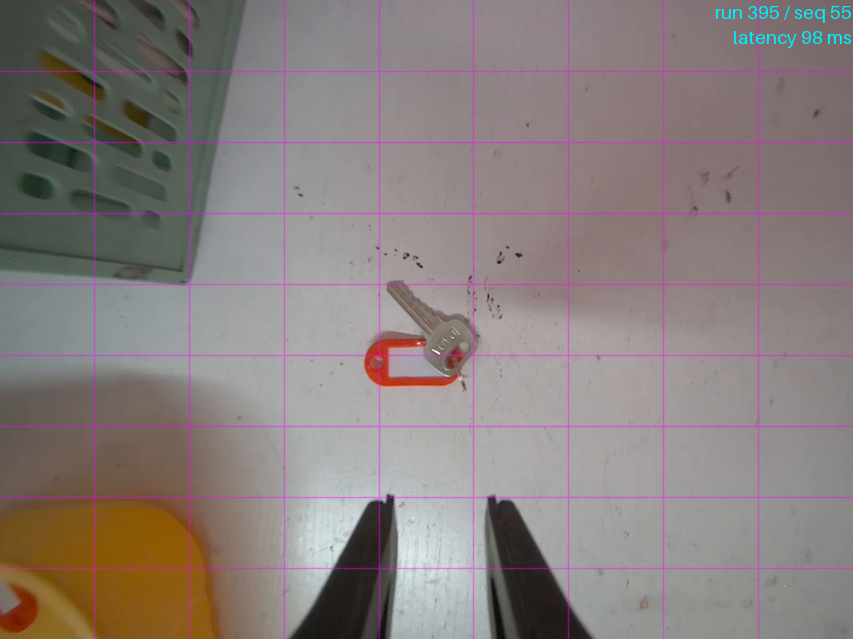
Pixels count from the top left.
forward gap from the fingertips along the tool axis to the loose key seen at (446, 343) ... 3.7 inches
